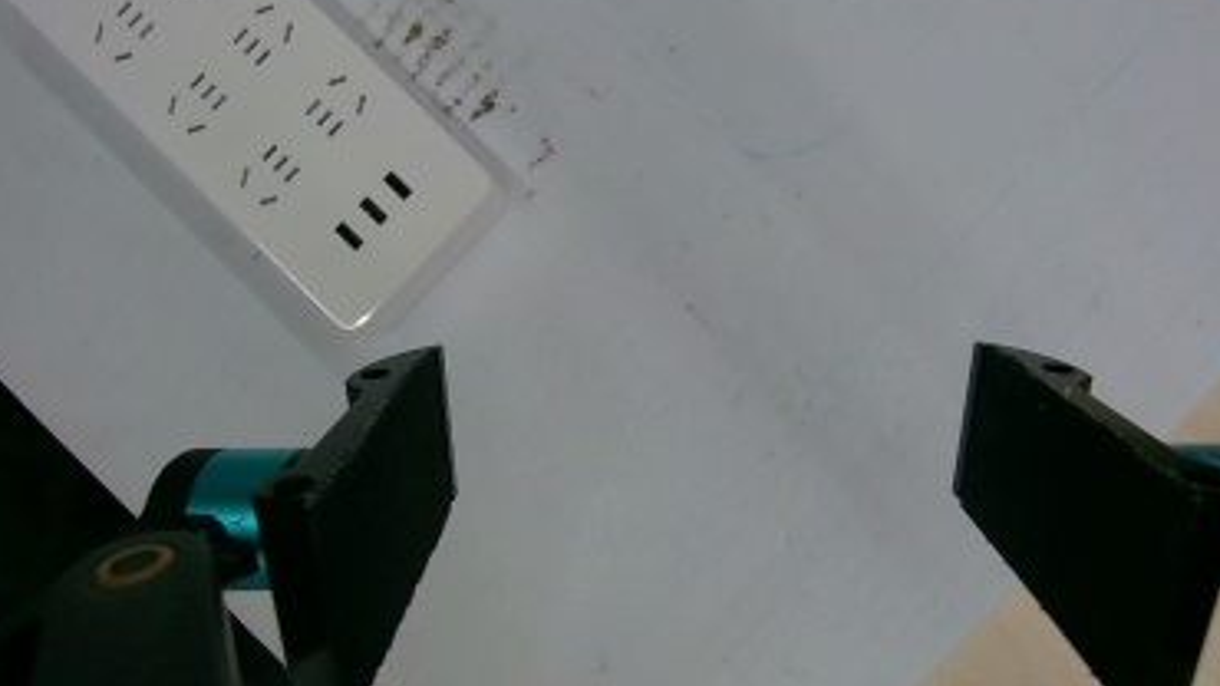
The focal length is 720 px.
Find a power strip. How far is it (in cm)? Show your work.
Position in the image: (248, 87)
Endpoints: (168, 158), (319, 6)
Size in pixels = sqrt((319 - 168)^2 + (158 - 6)^2) = 214 px
Real size: about 8.6 cm
Distance from the camera = focal length * real size / size in pixels = 720 * 8.6 / 214 = 28.9 cm
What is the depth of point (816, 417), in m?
0.304
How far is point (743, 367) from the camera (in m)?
0.306
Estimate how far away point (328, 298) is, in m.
0.283
